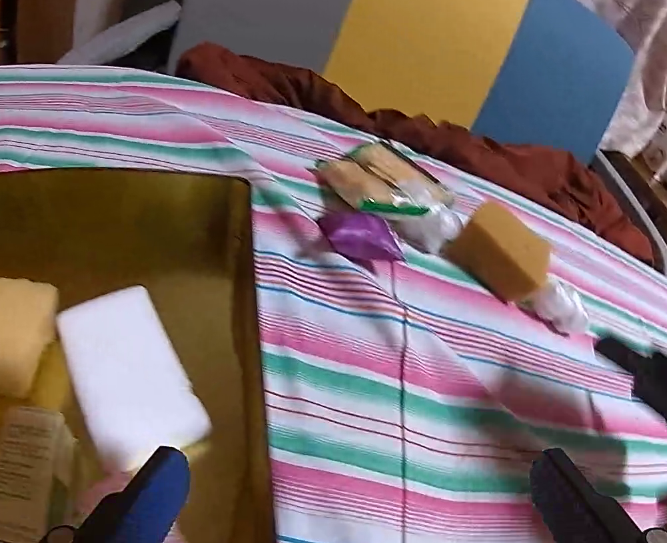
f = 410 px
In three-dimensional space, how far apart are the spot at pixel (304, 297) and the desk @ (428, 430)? Approx. 11.6 cm
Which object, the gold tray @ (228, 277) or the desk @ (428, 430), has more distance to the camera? The gold tray
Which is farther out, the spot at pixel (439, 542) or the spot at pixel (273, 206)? The spot at pixel (273, 206)
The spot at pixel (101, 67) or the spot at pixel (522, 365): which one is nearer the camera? The spot at pixel (522, 365)
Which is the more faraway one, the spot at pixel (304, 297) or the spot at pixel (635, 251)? The spot at pixel (635, 251)
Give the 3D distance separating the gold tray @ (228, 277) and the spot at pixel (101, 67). Approx. 38.9 cm
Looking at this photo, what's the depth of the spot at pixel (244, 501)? Approx. 17.1 cm
